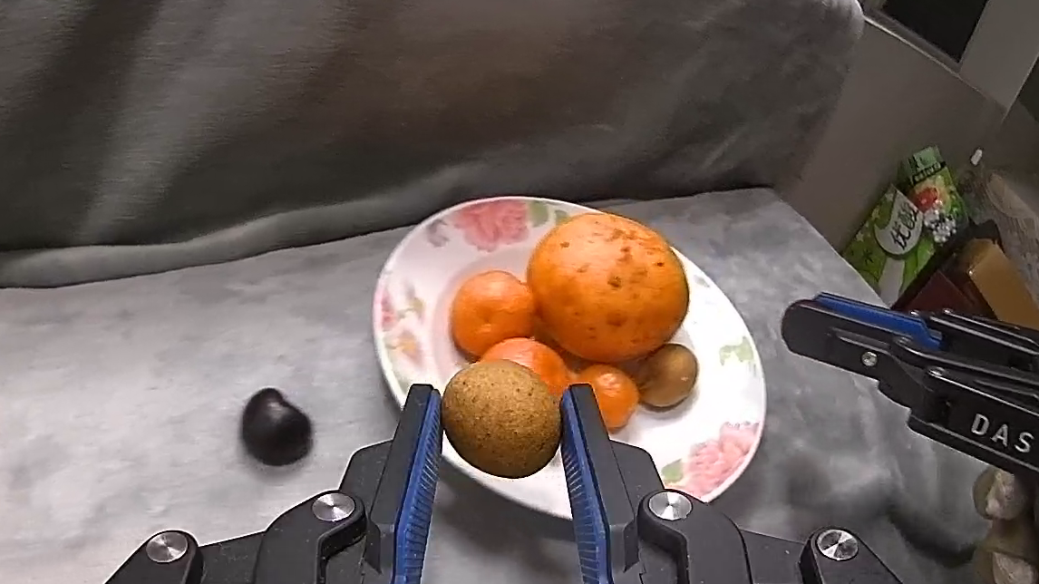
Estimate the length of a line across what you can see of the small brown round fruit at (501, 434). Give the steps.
Actual size ≈ 2.5 cm
Endpoints: (501, 360), (501, 476)
Size in pixels = 476 - 360 = 116 px
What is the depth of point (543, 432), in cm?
11.1
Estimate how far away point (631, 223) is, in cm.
24.9
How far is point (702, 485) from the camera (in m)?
0.19
